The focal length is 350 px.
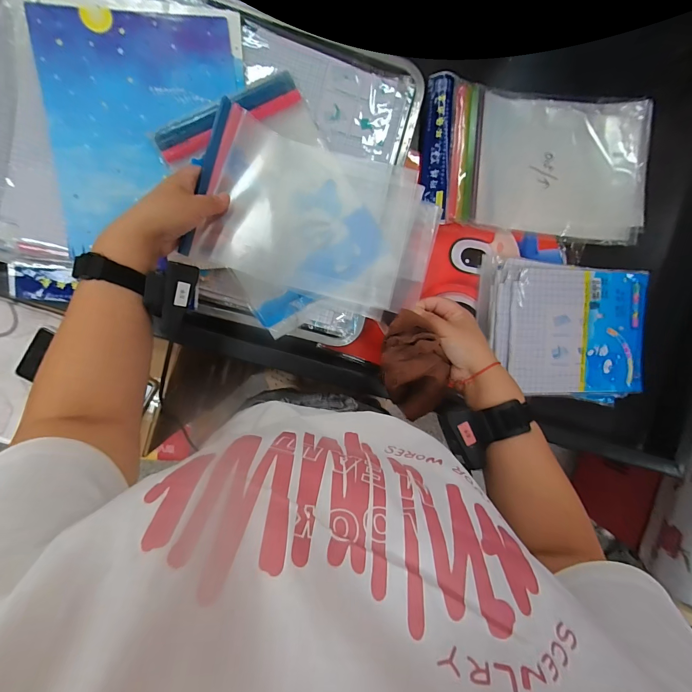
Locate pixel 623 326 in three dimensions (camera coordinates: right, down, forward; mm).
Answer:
(422, -29, 527)

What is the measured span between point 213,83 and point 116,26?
0.116 meters

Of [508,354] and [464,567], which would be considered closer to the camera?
[464,567]

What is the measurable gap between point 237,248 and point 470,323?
1.014ft

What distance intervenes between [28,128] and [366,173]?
39.7 centimetres

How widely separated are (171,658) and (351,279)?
1.305 ft

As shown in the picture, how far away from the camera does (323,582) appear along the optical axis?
163 mm

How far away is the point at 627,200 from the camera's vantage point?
1.690 ft

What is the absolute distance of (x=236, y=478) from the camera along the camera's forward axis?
19.3 cm

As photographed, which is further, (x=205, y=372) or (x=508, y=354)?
(x=205, y=372)

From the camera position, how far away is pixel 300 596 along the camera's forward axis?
15.4 cm

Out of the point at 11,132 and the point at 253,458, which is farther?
the point at 11,132

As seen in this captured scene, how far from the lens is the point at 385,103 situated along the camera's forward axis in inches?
17.97

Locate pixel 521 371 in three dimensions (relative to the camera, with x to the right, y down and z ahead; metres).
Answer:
(0.258, 0.038, 0.512)

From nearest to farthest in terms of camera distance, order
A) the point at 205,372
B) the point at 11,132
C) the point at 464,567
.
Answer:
the point at 464,567 → the point at 11,132 → the point at 205,372

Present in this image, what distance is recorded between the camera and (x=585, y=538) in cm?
32.1

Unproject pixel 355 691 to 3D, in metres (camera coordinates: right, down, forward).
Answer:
(0.004, 0.130, 0.131)

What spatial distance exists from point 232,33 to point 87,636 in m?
0.579

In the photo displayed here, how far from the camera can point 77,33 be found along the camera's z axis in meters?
0.396

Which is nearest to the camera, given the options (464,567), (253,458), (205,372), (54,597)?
(54,597)

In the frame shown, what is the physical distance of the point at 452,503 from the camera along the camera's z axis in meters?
0.218

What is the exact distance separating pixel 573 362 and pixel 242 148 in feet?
1.810

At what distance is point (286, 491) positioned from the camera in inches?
7.74
